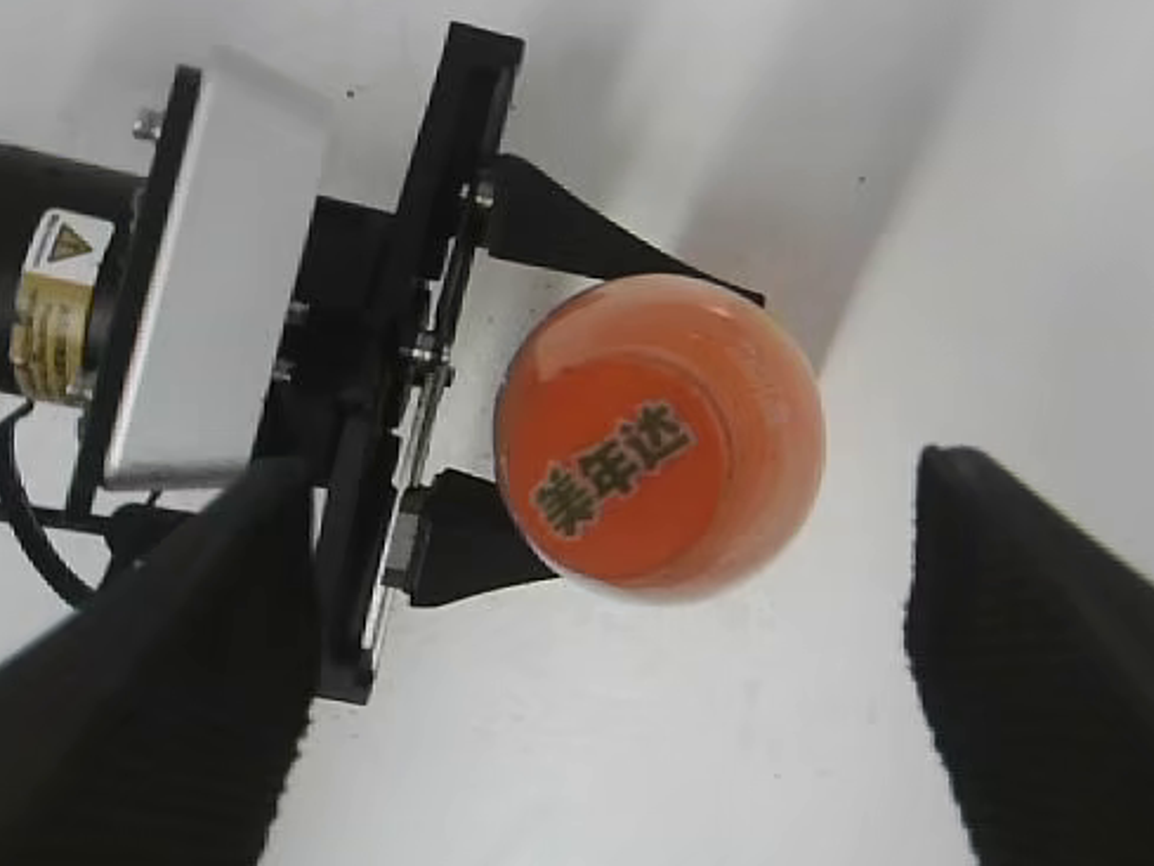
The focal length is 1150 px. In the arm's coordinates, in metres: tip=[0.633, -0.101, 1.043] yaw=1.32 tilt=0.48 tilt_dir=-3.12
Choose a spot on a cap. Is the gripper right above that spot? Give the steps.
Cap: at (657, 437)
Where the gripper would land: (645, 503)
Gap right in the picture ≈ 0.001 m
Gap up in the picture ≈ 0.008 m
Picture right, in the arm's axes = (cos(yaw), sin(yaw)) = (cos(1.32), sin(1.32)) = (0.248, 0.969)
Picture up, in the arm's axes = (-sin(yaw), cos(yaw)) = (-0.969, 0.248)
Move = gap right · picture right + gap up · picture up = 0.001 · (0.248, 0.969) + 0.008 · (-0.969, 0.248) = (-0.008, 0.003) m
New position = tip + move = (0.633, -0.101) + (-0.008, 0.003) = (0.625, -0.098) m
Distance to move = √((-0.008)² + 0.003²) = 0.009 m
Lined up (within 0.02 m)? 0.009 < 0.02, so yes
